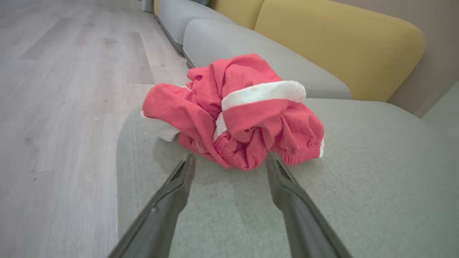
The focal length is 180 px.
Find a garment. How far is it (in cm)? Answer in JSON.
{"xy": [239, 115], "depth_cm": 17.9}
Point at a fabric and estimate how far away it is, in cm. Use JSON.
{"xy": [214, 38], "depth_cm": 100.2}
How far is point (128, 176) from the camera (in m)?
0.23
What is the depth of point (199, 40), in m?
1.14
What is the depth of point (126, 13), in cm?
256.0
